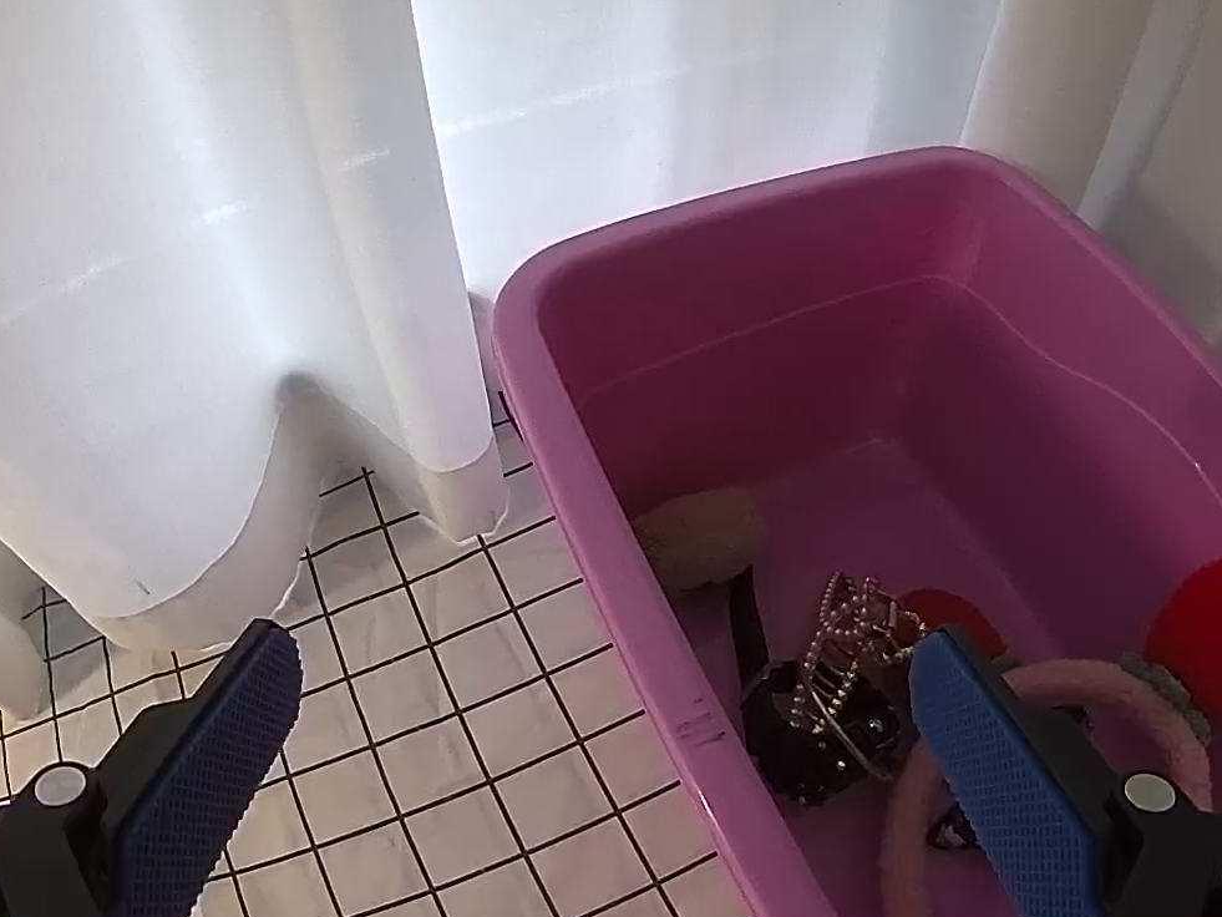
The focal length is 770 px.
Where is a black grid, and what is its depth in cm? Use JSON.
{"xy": [420, 825], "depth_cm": 31.8}
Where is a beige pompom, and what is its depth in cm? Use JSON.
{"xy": [706, 532], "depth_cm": 35.7}
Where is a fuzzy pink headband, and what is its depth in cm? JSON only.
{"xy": [912, 875], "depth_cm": 28.2}
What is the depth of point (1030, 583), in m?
0.360
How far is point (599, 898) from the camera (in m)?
0.297
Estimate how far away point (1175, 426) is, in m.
0.254
